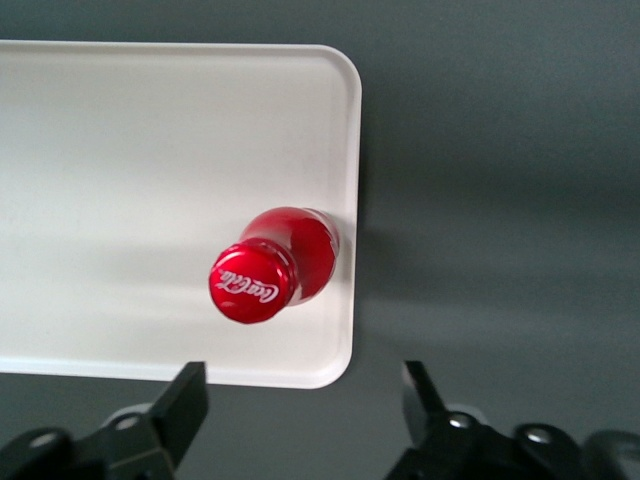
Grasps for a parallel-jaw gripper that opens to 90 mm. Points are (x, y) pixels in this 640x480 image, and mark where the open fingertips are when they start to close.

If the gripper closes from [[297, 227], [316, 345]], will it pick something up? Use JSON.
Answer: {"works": false, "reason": "slips"}

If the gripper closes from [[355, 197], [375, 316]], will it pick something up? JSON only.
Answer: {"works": false, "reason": "misses"}

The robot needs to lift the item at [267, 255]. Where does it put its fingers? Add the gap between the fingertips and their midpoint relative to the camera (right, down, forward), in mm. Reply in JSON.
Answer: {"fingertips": [[246, 215], [317, 312]], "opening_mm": 61, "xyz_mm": [-22, 12, 196]}

